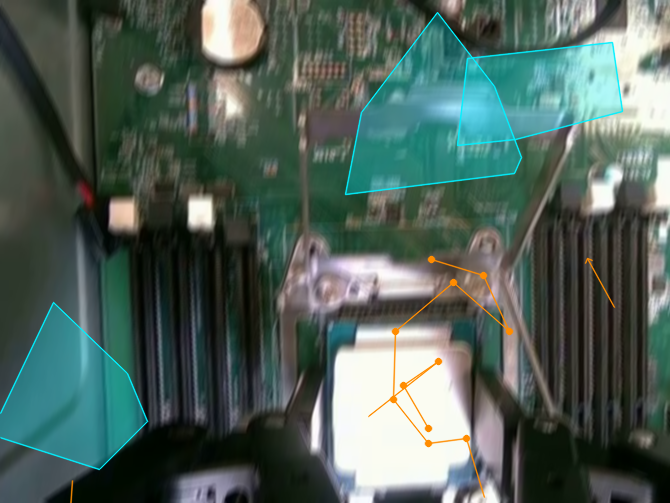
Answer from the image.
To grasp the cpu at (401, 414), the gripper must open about 1.5 inches.
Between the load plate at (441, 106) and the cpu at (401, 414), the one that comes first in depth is the load plate.
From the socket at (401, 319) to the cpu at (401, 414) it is 1.0 inches.
